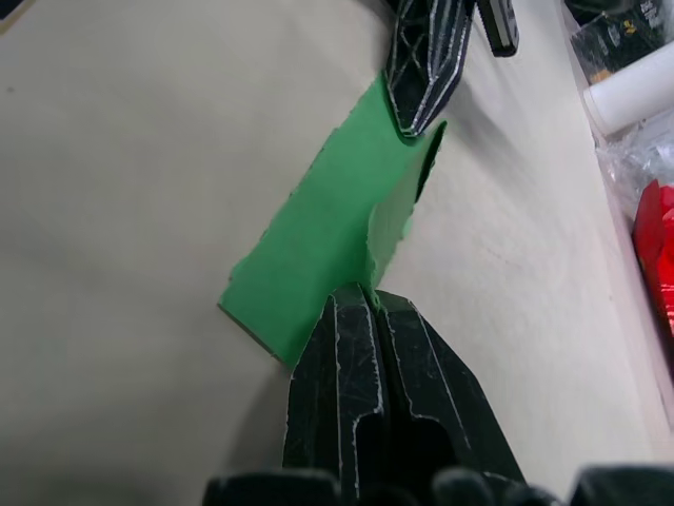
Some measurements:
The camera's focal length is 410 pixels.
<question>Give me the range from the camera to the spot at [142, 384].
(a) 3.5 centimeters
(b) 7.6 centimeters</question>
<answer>(b) 7.6 centimeters</answer>
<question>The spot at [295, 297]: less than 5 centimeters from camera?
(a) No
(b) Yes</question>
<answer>(a) No</answer>
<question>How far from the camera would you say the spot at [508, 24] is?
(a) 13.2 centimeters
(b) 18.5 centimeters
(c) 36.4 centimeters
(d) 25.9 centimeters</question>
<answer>(b) 18.5 centimeters</answer>
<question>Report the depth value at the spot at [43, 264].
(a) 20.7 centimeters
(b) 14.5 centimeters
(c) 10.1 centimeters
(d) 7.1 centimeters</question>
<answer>(d) 7.1 centimeters</answer>
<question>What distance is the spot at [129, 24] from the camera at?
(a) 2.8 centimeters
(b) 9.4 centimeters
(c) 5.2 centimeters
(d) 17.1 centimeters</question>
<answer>(b) 9.4 centimeters</answer>
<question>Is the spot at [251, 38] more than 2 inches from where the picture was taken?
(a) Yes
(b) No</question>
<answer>(a) Yes</answer>
